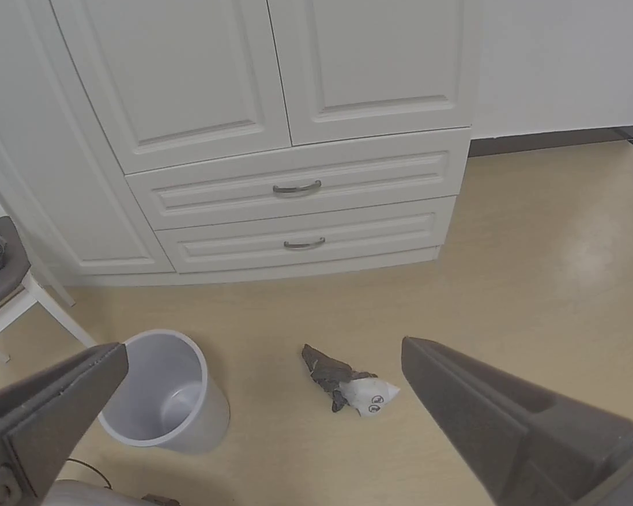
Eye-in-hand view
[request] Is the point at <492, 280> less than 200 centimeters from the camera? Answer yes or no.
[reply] Yes
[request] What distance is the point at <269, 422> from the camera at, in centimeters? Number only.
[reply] 65.0
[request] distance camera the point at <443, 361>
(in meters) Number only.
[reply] 0.086
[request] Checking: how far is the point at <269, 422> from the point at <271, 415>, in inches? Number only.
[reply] 0.7
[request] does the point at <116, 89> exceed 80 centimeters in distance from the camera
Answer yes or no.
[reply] No
